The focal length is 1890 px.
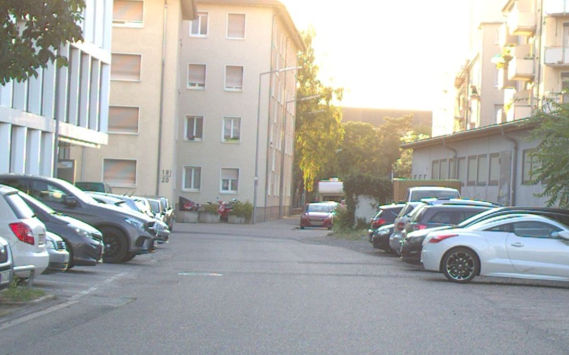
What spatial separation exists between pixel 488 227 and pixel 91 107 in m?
39.2

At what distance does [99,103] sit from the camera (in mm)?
75519

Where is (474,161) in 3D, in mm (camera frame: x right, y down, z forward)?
(6916, -581, 68798)

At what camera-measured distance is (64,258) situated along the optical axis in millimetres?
26946

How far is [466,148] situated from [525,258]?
36.2 m

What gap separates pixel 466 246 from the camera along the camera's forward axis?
115 ft

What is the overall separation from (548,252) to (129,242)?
9.38m

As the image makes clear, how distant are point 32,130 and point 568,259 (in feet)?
100

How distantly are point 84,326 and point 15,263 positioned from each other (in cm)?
119

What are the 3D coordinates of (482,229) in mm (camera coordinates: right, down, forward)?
(3718, 972, 35350)

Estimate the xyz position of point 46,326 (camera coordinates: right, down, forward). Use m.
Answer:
(-2.62, 1.63, 20.88)

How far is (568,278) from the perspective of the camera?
3497 centimetres

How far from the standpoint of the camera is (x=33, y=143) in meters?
62.3

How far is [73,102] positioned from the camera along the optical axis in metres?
67.7

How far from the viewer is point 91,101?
7291cm

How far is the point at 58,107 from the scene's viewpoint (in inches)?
2557

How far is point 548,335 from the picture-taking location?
2130 centimetres
